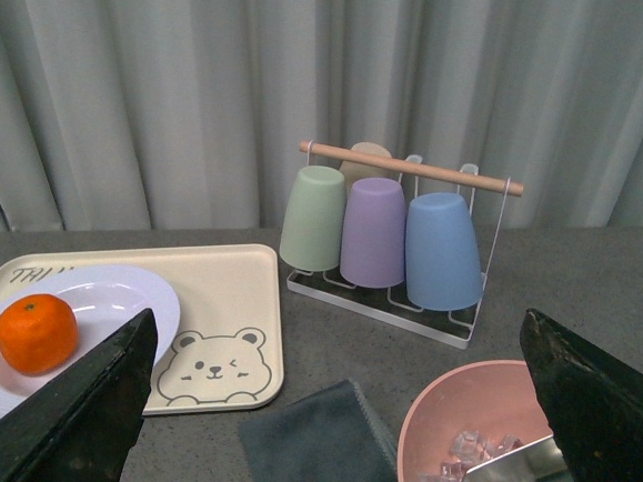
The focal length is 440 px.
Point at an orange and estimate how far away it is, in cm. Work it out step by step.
Location: (36, 333)
Endpoints: (20, 298), (55, 368)
Size in pixels = √((55 − 20)² + (368 − 298)²) = 78 px
Physical size ≈ 8.0 cm
Distance = focal length × physical size ÷ size in pixels = 440 × 8.0 ÷ 78 = 45.1 cm
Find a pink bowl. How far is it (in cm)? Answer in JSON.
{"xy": [482, 421], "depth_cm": 35.8}
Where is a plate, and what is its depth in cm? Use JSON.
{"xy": [132, 299], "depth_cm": 54.1}
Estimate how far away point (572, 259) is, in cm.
63.7
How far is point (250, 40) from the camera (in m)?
0.593
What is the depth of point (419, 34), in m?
0.620
